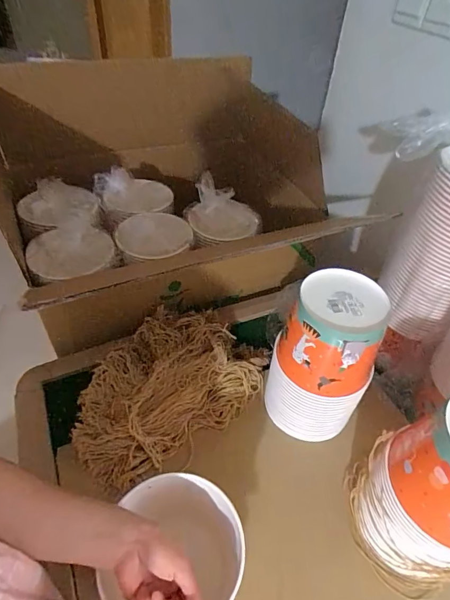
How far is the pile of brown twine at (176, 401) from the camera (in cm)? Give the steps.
Opposite edges: (83, 466), (230, 330)
Actual size ≈ 36.2 cm
Size in pixels = √((230 − 83)² + (466 − 330)²) = 200 px
Focal length ≈ 390 px
Depth = focal length × actual size ÷ size in pixels = 390 × 36.2 ÷ 200 = 70.6 cm
